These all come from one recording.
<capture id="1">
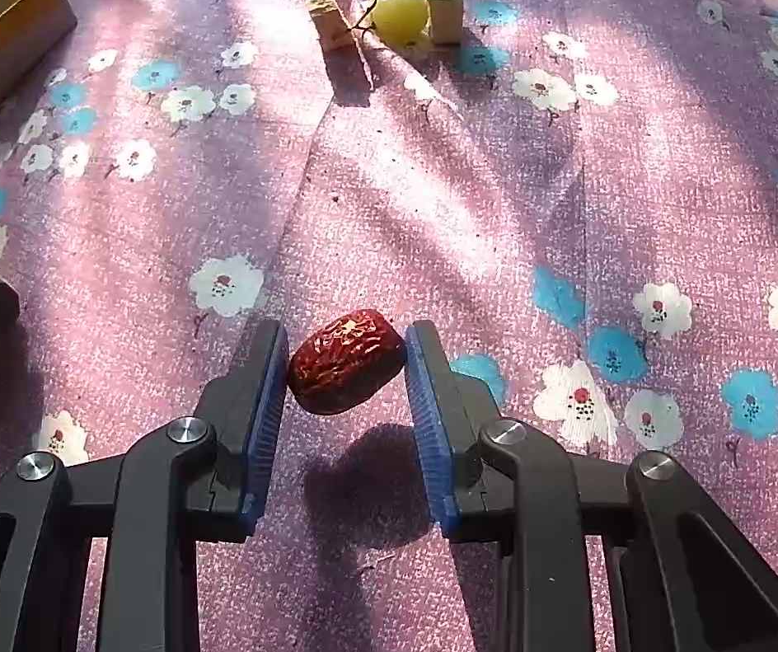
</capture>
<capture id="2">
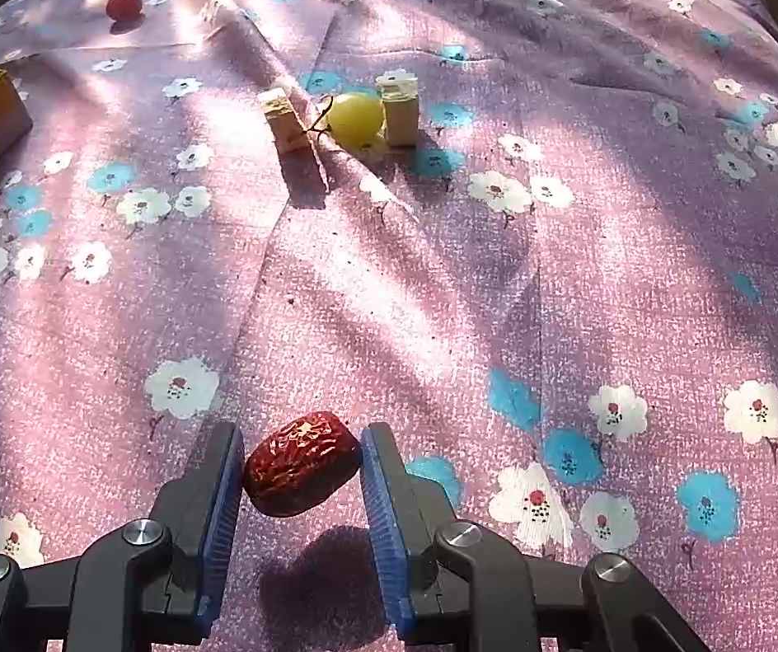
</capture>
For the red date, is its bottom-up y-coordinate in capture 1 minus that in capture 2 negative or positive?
positive

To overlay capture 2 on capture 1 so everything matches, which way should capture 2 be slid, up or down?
up

